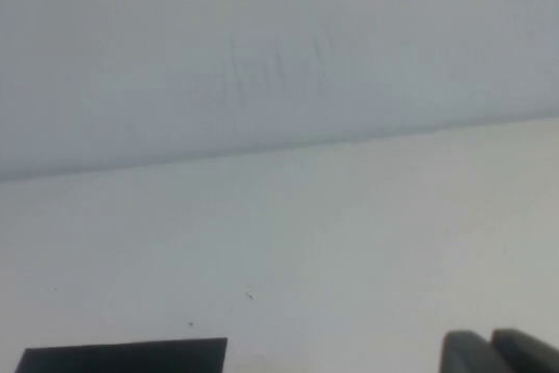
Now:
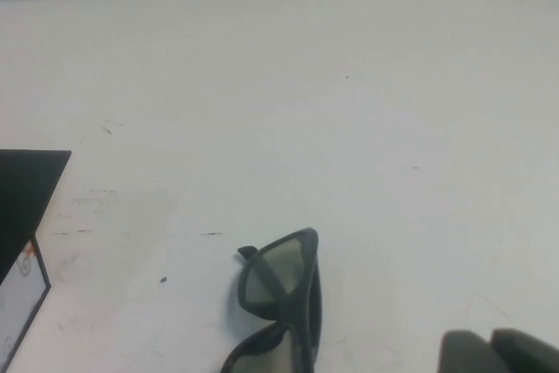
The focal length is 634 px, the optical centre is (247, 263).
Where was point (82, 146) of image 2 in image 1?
[230, 315]
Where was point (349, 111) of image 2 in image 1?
[450, 267]
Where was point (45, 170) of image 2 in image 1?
[212, 356]
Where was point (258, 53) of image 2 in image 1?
[364, 208]
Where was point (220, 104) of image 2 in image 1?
[338, 264]
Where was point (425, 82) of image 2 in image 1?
[516, 232]
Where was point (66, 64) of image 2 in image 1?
[206, 231]
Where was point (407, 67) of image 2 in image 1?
[498, 216]
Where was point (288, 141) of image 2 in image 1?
[400, 301]
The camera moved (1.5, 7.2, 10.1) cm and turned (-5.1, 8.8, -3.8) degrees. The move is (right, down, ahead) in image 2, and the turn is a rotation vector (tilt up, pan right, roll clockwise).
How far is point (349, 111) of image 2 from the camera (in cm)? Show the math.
Same point in image 1: (450, 267)
Lens distortion: small
Without the rotation = (450, 267) rotated by (5.1, -8.8, 3.8) degrees = (348, 221)
Parallax in y = 221 − 111 = 110 px
Pixels from centre = 221 − 263 = -42 px
Depth = (focal length × move down − pixels from centre × move ahead) / parallax = (634 × 7.2 − (-42) × 10.1) / 110 = (4564.8 − (-424.2)) / 110 = 4989 / 110 = 45.4 cm
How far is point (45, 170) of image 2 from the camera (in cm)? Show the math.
Same point in image 1: (212, 356)
Lens distortion: small
Without the rotation = (212, 356) rotated by (5.1, -8.8, 3.8) degrees = (109, 294)
Parallax in y = 294 − 170 = 124 px
Pixels from centre = 294 − 263 = 31 px
Depth = (focal length × move down − pixels from centre × move ahead) / parallax = (634 × 7.2 − 31 × 10.1) / 124 = (4564.8 − 313.1) / 124 = 4251.7 / 124 = 34.3 cm
